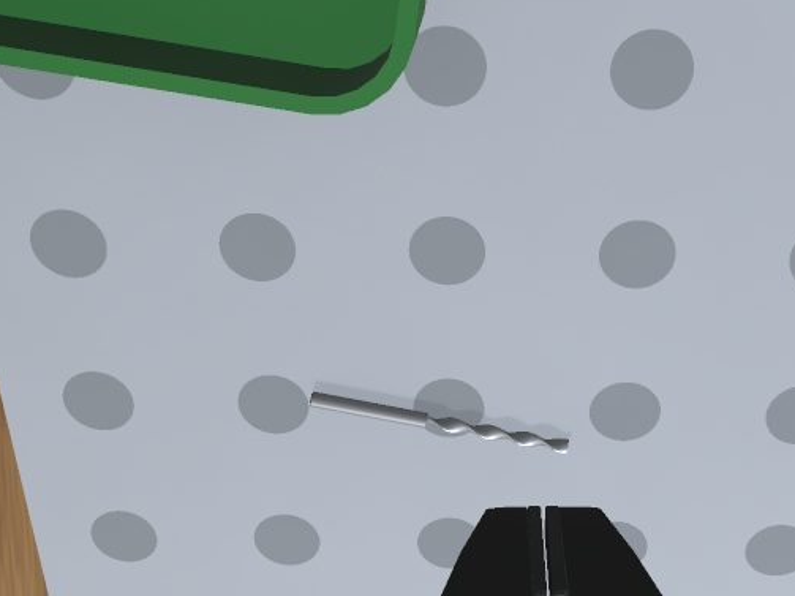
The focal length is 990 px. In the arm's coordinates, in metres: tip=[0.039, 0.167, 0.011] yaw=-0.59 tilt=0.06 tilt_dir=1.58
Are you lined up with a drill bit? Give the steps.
Drill bit: at (425, 421)
Where the gripper would land: (535, 302)
Error right in the picture ≈ -0.025 m
Error up in the picture ≈ -0.030 m
Picture right, in the arm's axes = (cos(yaw), sin(yaw)) = (cos(-0.59), sin(-0.59)) = (0.831, -0.556)
Picture up, in the arm's axes = (-sin(yaw), cos(yaw)) = (0.556, 0.831)
Move = error right × picture right + error up × picture up = -0.025 × (0.831, -0.556) + (-0.030) × (0.556, 0.831) = (-0.037, -0.011) m
Goal = tip + move = (0.039, 0.167) + (-0.037, -0.011) = (0.002, 0.156) m
Distance to move = √((-0.037)² + (-0.011)²) = 0.039 m
Lined up (within 0.02 m)? 0.039 ≥ 0.02, so no
